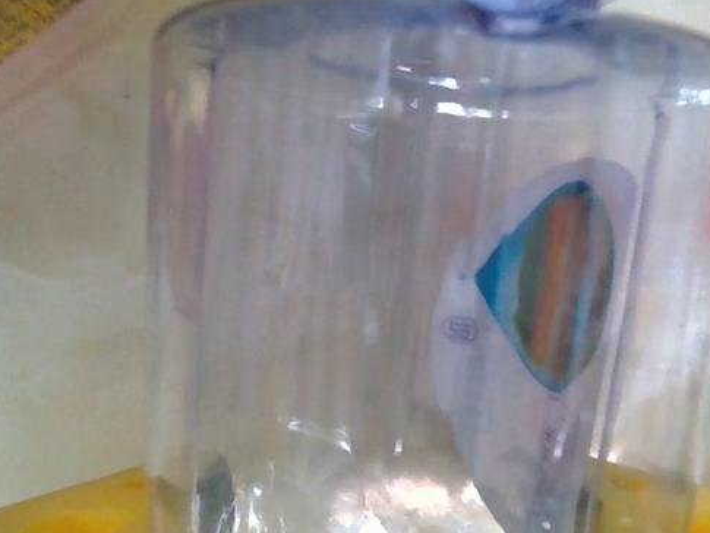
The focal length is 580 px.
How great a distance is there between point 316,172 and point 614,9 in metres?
0.05

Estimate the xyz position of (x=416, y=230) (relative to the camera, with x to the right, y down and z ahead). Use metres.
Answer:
(0.010, -0.006, 0.093)

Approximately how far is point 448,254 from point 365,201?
0.053 feet

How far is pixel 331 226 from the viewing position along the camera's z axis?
9.7 centimetres

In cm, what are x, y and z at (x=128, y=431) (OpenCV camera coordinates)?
(-3.9, 2.8, 9.9)

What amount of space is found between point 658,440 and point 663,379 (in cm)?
1.2

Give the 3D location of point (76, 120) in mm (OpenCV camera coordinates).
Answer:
(-43, -22, 90)

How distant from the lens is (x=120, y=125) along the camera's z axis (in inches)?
3.56

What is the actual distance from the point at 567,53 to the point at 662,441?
7.2cm

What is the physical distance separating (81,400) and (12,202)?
1.33 inches

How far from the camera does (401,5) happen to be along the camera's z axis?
0.304 feet

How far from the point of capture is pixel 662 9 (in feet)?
0.29

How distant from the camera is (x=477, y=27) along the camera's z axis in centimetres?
9.3

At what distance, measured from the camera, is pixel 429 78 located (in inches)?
3.67

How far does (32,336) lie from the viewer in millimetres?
96

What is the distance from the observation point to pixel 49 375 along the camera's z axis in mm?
97

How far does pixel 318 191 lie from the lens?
9.6 centimetres

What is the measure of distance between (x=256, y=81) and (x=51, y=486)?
77mm
